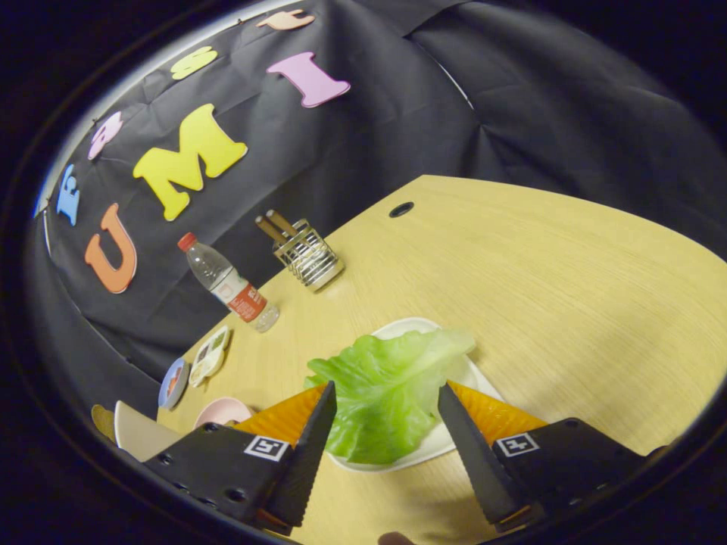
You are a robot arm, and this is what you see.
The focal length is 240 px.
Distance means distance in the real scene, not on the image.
**I'm wondering how far the point at (257, 397) is from the point at (500, 148).**
943 mm

**The point at (230, 303) or the point at (321, 372): which one is nearer the camera?**
the point at (321, 372)

**the depth at the point at (257, 397)?**
266 mm

**Could you estimate how far the point at (194, 317) is from the camera?**
702 mm

**Please give distance of the point at (321, 372) from the point at (218, 368).**
357 mm

**Tell me how far into the scene the point at (263, 303) sits, measured from the camera.**
405 mm

**the point at (218, 368) further than 200 mm from cam**
yes

**How far does the point at (500, 148) lie from the point of view of this shot?**
601 mm

